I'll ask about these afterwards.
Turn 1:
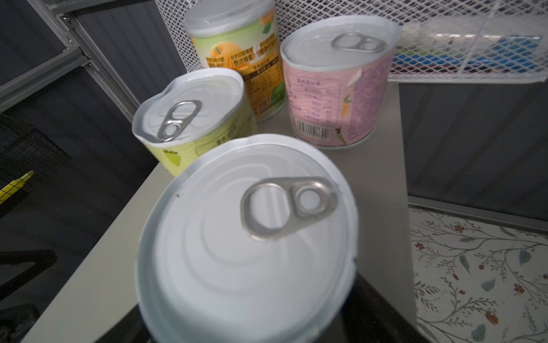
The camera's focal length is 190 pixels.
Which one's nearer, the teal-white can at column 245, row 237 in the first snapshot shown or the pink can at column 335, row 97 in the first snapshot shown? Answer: The teal-white can
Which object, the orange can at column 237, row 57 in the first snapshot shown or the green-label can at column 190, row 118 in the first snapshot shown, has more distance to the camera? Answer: The orange can
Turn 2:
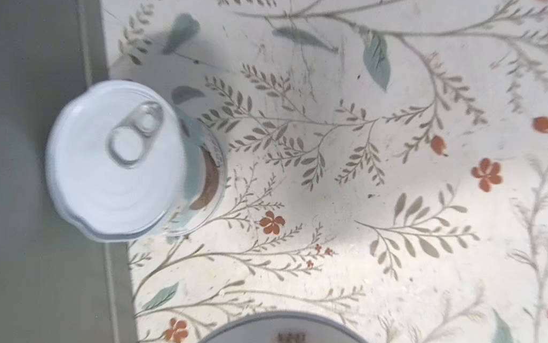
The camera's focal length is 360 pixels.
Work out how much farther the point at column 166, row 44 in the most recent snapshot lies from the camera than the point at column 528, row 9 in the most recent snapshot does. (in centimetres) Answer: 4 cm
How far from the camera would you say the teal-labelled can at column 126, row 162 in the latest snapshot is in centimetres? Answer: 18 cm
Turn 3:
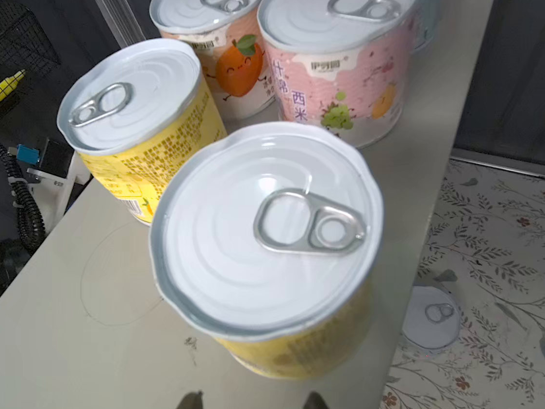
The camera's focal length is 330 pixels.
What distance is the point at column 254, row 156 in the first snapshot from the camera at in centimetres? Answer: 9 cm
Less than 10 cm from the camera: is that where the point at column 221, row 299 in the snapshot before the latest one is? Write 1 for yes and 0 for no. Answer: 0
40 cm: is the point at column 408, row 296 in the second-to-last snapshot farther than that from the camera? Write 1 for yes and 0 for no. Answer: 0
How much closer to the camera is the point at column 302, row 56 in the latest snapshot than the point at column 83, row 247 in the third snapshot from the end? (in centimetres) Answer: 43 cm
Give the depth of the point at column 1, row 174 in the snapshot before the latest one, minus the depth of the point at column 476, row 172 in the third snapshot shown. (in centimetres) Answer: -41 cm
